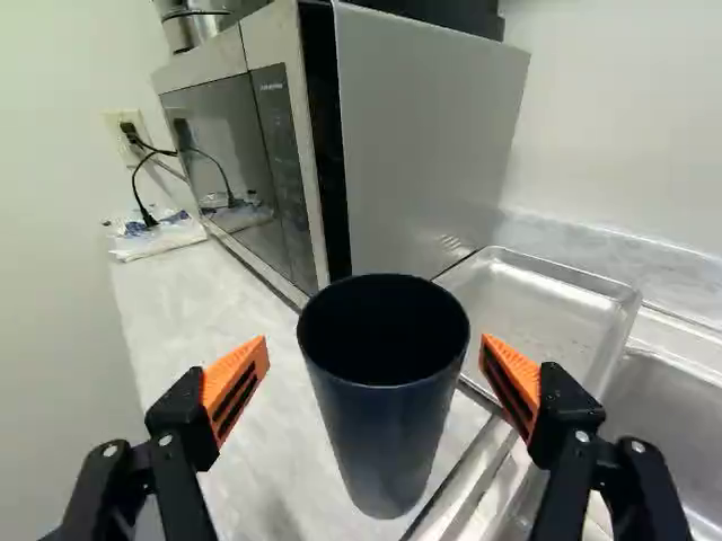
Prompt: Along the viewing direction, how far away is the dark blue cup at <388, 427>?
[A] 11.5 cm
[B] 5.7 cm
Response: A

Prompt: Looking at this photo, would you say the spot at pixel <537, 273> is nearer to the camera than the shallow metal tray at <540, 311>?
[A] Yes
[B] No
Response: B

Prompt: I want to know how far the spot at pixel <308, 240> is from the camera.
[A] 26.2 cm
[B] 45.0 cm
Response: A

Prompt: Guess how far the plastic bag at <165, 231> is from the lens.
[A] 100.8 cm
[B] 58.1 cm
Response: B

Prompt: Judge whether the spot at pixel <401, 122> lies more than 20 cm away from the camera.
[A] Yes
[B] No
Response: A

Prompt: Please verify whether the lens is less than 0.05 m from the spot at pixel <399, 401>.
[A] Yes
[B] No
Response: B

